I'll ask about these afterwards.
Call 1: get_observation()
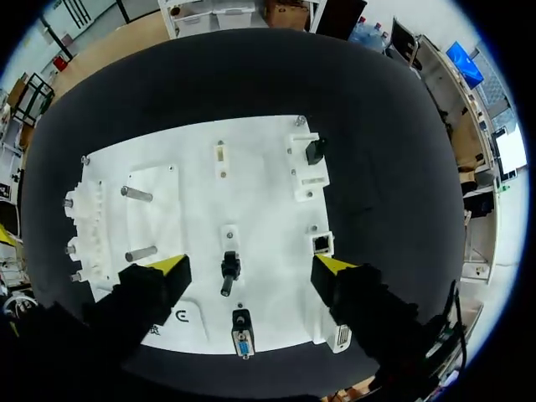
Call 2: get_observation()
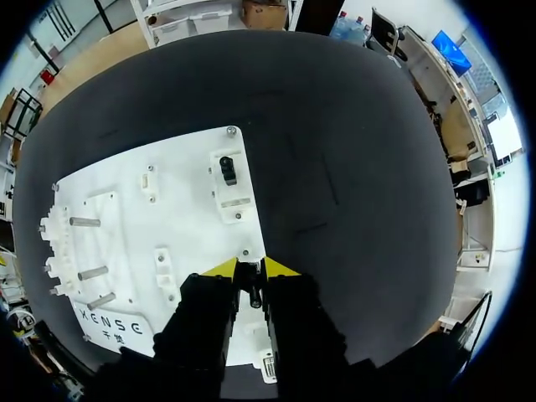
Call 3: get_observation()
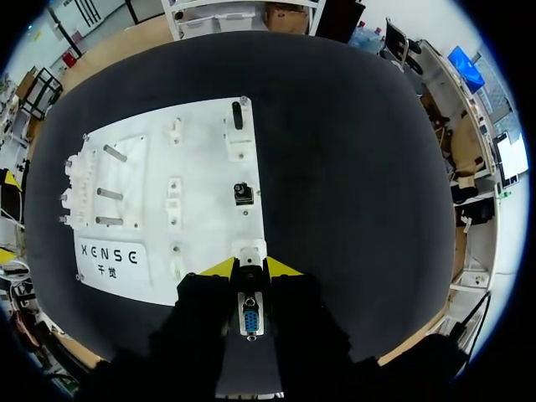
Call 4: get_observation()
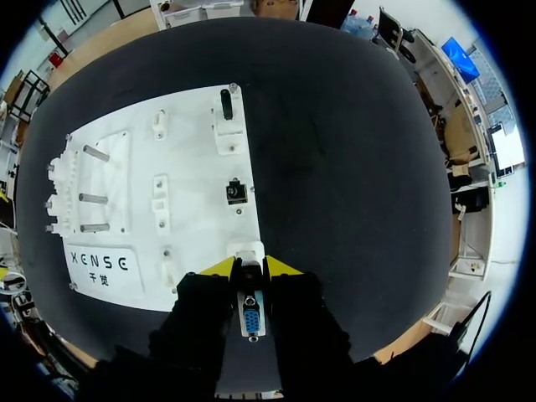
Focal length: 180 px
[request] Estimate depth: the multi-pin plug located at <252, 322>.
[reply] 3.3 inches
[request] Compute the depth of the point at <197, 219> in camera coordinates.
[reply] 6.3 inches
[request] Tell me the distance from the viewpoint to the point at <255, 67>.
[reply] 7.6 inches
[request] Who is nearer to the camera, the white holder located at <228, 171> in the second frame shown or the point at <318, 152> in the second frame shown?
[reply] the white holder located at <228, 171> in the second frame shown
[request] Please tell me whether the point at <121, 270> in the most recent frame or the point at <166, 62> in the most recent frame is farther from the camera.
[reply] the point at <166, 62> in the most recent frame
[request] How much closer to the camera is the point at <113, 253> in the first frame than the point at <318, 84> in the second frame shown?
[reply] 2.2 inches
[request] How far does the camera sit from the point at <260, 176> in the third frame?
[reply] 7.7 inches
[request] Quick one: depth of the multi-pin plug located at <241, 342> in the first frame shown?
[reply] 3.9 inches
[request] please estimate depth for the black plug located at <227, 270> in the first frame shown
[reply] 4.6 inches
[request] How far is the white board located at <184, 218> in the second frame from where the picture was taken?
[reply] 5.8 inches
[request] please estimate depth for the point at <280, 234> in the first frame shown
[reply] 6.1 inches
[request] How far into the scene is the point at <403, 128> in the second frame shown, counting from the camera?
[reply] 8.1 inches
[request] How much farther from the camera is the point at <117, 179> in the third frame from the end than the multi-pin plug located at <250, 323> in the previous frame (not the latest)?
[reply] 2.4 inches
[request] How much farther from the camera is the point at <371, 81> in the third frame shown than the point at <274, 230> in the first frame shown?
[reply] 3.5 inches
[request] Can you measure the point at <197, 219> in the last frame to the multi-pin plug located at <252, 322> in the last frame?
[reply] 4.2 inches
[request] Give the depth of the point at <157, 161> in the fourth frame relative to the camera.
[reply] 6.4 inches
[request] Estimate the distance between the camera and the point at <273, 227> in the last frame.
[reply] 6.8 inches
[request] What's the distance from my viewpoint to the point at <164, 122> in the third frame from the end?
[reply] 6.6 inches
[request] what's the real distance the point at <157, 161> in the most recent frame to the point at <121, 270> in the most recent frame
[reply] 5.2 inches
